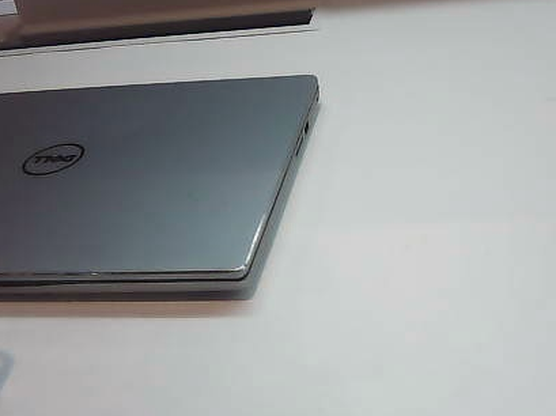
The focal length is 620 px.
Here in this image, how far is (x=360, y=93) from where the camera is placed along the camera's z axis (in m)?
0.485

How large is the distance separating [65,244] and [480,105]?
0.945ft

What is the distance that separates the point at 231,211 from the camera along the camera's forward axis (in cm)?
34.4

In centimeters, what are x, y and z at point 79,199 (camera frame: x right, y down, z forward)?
(-11.7, -0.5, 38.4)

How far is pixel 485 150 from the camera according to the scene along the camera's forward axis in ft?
1.260

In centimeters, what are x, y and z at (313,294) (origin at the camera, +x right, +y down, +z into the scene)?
(1.8, 4.3, 30.7)

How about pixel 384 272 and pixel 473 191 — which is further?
pixel 473 191

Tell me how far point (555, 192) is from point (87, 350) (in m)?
0.260

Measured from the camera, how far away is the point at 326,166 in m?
0.404

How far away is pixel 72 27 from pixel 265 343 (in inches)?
23.49

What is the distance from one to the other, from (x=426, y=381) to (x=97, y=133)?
30.4 cm

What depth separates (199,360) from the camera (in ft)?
0.939

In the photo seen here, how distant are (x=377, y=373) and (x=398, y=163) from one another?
16.8cm

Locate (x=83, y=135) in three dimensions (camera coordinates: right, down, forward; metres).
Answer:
(-0.136, -0.051, 0.457)

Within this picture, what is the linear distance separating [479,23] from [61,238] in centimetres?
41.0

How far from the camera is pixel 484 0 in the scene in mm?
607

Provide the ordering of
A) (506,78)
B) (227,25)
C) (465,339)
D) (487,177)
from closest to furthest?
1. (465,339)
2. (487,177)
3. (506,78)
4. (227,25)

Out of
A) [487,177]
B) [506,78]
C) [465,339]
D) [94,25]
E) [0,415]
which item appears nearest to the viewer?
[465,339]

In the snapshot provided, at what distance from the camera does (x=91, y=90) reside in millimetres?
524

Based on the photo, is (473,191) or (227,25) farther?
(227,25)

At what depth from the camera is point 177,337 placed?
0.987 feet

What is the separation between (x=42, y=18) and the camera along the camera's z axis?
79.3 cm

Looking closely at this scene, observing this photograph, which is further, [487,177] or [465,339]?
[487,177]
